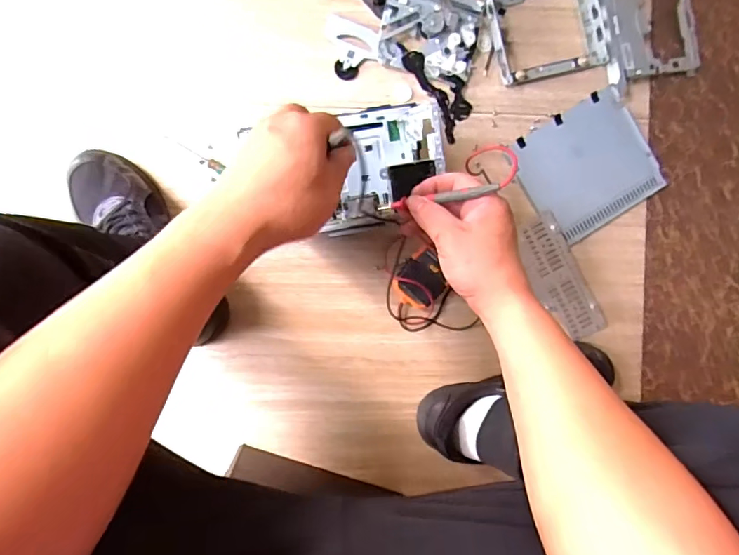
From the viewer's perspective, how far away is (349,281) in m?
0.645

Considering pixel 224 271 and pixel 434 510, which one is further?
pixel 434 510

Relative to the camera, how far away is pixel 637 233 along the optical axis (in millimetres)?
673

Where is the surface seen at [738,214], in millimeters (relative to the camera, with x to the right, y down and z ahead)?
(516, -88, 685)

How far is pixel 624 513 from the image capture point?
274 millimetres

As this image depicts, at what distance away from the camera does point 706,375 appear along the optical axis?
0.703 metres

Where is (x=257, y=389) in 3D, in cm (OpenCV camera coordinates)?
(-14.8, 14.7, 64.2)

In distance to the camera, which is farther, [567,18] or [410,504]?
[567,18]

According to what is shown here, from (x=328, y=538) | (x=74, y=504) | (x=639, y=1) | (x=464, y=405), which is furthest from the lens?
(x=639, y=1)

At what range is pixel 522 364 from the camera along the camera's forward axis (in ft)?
1.143

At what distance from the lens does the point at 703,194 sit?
67.5 cm

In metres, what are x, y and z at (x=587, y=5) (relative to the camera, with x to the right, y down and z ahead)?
(0.287, -0.357, 0.642)

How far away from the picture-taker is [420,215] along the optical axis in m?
0.403

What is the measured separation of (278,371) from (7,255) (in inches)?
14.51

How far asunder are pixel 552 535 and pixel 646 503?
0.061 metres

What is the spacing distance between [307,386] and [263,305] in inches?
4.89

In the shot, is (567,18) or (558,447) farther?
(567,18)

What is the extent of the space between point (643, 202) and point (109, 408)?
68.7cm

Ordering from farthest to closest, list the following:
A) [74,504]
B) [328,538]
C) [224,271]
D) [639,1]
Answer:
[639,1], [328,538], [224,271], [74,504]

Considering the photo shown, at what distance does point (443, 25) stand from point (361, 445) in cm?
55.6

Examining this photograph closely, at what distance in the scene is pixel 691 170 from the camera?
0.665 metres

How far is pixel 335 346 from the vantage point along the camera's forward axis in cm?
65.4

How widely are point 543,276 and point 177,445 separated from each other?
0.521 meters
